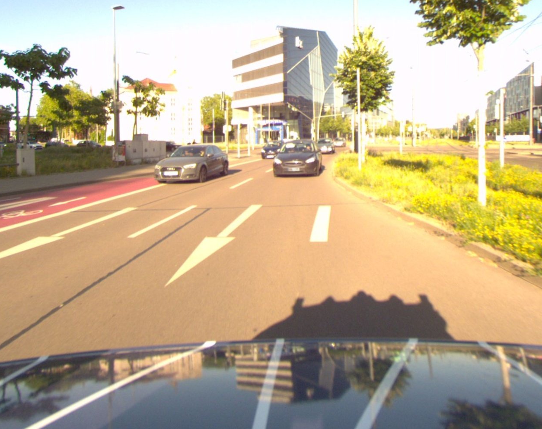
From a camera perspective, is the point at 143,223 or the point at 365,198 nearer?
the point at 143,223

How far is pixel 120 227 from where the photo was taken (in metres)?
8.17

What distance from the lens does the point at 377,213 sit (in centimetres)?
831

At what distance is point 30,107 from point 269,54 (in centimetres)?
6221

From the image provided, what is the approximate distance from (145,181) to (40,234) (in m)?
9.30

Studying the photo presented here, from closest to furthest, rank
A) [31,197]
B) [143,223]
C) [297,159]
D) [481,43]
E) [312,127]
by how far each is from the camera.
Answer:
[481,43] < [143,223] < [31,197] < [297,159] < [312,127]

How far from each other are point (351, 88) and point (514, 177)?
7177 mm

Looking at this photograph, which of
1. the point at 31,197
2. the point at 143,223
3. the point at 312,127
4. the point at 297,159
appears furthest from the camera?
the point at 312,127

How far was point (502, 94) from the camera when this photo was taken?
49.0ft

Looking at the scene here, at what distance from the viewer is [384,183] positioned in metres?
11.0

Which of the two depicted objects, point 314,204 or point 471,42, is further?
point 314,204

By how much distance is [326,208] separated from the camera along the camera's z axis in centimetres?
914

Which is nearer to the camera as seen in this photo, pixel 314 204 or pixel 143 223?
pixel 143 223

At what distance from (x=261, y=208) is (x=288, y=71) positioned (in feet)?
214

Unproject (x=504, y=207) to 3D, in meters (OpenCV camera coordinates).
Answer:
(4.37, -0.14, 7.34)

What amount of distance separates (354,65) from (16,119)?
49613 millimetres

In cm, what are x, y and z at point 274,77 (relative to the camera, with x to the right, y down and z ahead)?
(67, -2657, 7331)

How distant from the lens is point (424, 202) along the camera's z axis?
7872 millimetres

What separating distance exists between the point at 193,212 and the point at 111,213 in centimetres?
211

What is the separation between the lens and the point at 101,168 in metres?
20.5

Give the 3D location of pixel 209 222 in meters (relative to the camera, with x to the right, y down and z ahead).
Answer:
(-1.24, 0.13, 8.26)

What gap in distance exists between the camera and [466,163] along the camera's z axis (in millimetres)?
18781

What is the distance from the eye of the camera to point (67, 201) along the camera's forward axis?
38.3 ft
